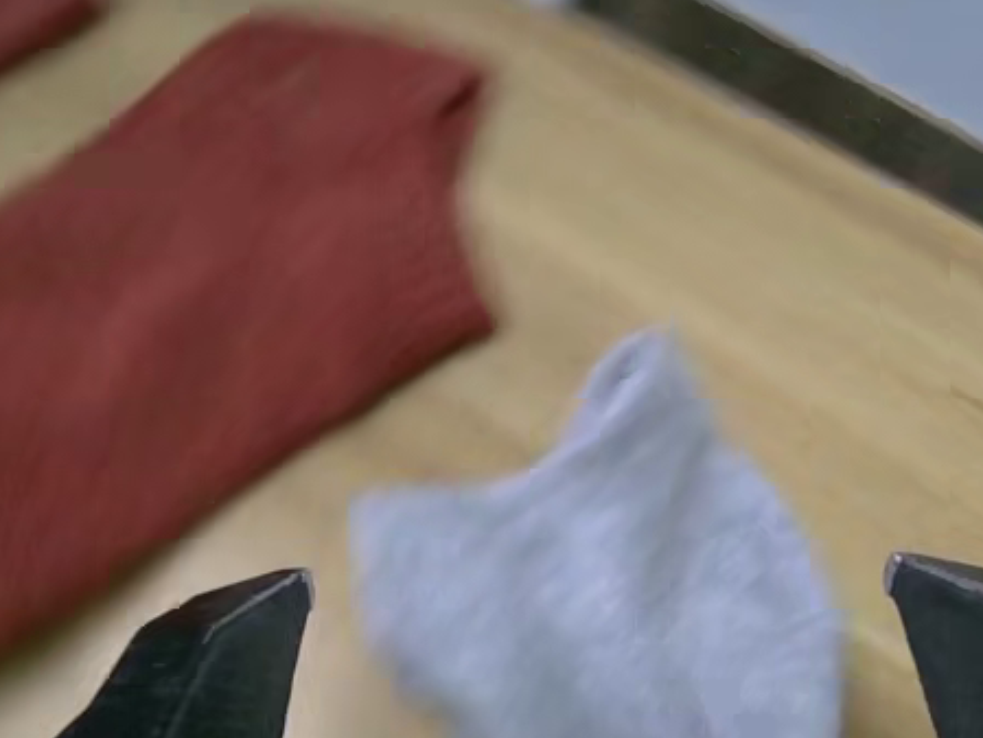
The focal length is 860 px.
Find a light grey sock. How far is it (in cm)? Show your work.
Location: (614, 618)
Endpoints: (399, 681), (839, 681)
Apparent size = 839 - 399 = 440 px
Actual size ≈ 7.0 cm
Distance = focal length * actual size / apparent size = 860 * 7.0 / 440 = 13.7 cm
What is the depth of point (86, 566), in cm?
14.5
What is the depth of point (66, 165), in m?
0.175
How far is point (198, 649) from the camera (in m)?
0.074
